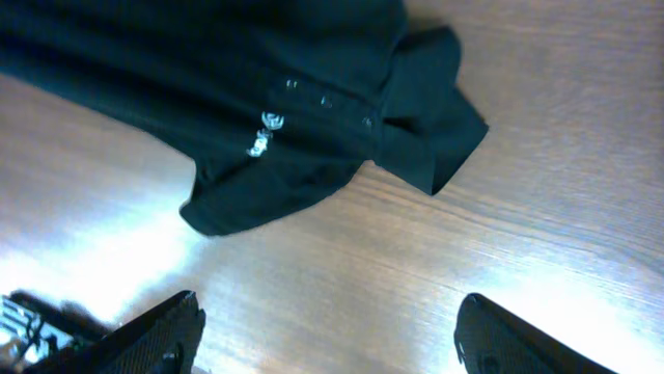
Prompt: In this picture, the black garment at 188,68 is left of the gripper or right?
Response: Left

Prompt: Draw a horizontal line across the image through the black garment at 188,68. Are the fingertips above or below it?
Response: Below

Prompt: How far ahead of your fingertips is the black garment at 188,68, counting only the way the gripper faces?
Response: 28.6cm

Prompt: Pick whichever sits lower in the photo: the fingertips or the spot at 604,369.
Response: The spot at 604,369

